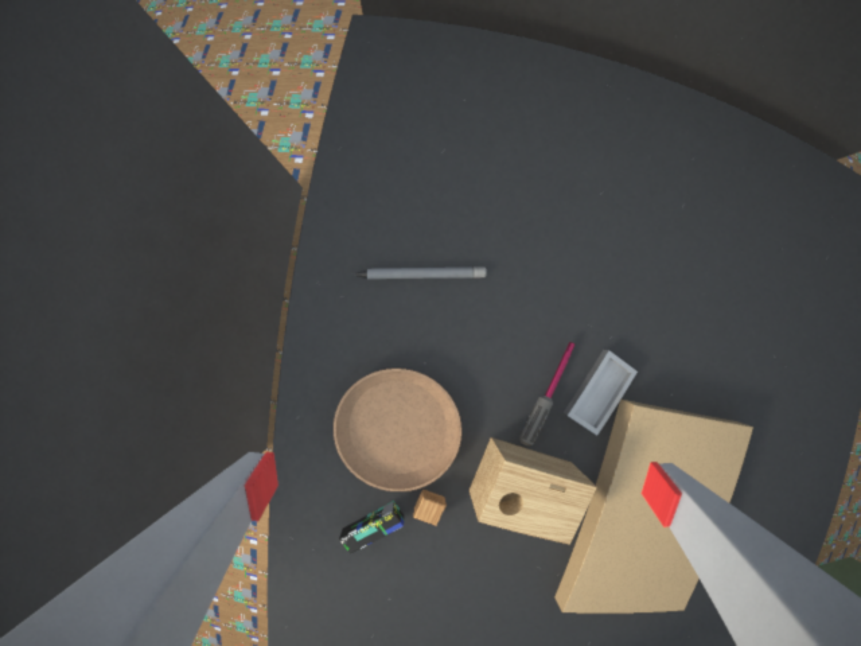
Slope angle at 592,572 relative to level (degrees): 0
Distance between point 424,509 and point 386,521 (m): 0.04
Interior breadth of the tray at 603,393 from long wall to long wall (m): 0.03
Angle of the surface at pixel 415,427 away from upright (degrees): 90
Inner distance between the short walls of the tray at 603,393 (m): 0.06
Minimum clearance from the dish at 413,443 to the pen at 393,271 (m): 0.08
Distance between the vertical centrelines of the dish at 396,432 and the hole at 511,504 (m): 0.11
